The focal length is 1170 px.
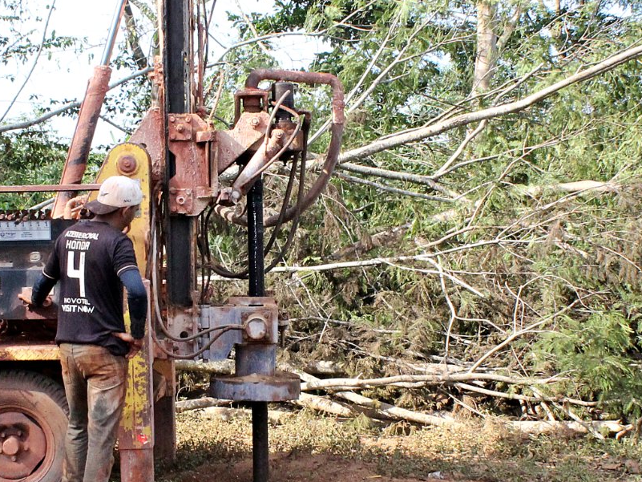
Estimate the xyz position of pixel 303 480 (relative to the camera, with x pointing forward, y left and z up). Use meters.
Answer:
(7.90, 0.12, -1.64)

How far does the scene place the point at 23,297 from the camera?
280 inches

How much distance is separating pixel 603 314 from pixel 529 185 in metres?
1.36

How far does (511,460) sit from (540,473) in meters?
0.48

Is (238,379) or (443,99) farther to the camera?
(443,99)

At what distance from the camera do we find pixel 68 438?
22.1ft

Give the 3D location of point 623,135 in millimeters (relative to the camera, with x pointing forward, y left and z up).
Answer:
(10152, -2558, 875)

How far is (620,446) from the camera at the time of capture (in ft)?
30.9

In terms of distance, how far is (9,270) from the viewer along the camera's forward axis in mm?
7218

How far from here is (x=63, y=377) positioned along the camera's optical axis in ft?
22.0

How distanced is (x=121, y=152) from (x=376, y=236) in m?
3.58

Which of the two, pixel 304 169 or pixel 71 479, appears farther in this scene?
pixel 304 169

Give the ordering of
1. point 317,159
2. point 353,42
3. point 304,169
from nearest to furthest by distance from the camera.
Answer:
point 304,169, point 317,159, point 353,42

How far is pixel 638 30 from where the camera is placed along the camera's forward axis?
1026cm

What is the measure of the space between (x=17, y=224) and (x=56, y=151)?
9.30 meters

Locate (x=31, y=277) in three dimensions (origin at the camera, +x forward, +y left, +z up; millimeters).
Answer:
(7216, 1797, -230)

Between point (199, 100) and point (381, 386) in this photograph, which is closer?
point (199, 100)

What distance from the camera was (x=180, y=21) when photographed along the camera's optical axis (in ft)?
24.8

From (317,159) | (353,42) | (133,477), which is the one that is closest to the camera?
(133,477)

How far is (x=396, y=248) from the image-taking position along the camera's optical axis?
10.3 metres

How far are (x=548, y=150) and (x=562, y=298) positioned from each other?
4.32ft

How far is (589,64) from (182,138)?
14.2 ft

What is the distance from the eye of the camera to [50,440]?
23.4 ft
